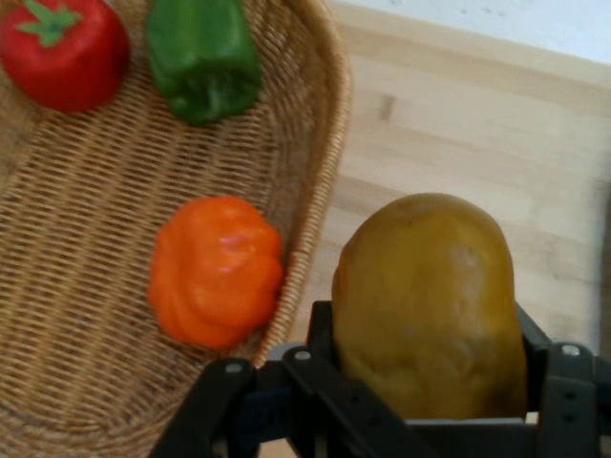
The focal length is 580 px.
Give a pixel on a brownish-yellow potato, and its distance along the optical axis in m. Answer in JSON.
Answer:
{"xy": [431, 305], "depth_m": 0.141}

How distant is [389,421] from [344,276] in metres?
0.06

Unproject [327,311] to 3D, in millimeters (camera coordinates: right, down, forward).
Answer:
(6, 24, 169)

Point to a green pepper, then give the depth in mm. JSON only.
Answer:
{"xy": [201, 56], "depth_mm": 340}

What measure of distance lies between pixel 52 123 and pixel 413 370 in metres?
0.35

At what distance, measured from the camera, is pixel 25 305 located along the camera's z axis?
0.36 metres

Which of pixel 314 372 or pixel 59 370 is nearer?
pixel 314 372

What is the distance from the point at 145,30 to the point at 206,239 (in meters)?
0.15

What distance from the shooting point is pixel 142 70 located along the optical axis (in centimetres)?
41.0

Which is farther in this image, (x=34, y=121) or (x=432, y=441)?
(x=34, y=121)

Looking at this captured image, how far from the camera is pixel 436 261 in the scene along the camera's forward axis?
145 mm

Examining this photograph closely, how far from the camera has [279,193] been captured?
373 millimetres

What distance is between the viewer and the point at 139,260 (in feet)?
1.19

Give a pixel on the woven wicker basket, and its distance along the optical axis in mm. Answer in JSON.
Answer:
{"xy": [315, 192], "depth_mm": 302}

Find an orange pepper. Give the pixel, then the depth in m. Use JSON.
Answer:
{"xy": [218, 271], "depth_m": 0.288}

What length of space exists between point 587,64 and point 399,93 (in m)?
0.13

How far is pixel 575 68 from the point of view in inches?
15.89

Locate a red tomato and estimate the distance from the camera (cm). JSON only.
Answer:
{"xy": [62, 49], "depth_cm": 34.8}

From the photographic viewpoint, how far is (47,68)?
0.35m

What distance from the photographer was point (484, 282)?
5.63 inches

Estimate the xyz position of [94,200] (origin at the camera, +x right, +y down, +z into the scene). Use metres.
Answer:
(-0.138, -0.018, 0.381)

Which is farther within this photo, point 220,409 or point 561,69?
point 561,69
